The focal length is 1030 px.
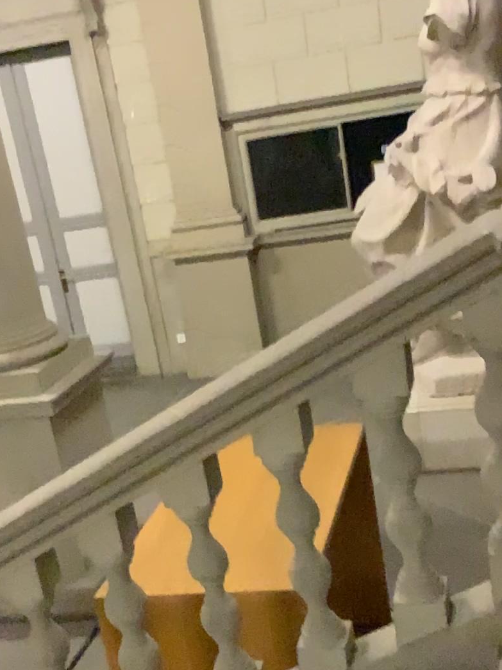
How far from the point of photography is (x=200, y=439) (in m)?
2.52

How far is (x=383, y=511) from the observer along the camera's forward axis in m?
2.54

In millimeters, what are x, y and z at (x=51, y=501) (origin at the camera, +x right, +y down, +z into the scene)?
(-525, 438, 2674)

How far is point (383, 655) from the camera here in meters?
2.60

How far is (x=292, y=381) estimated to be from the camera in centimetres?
242

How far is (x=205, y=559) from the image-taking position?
2.68m

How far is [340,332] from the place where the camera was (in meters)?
2.38

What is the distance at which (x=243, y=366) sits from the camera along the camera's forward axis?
8.34 feet

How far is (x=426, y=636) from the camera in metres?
2.56

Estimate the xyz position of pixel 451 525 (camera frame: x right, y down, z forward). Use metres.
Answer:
(0.49, 0.47, 2.51)

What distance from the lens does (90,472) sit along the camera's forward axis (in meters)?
2.67
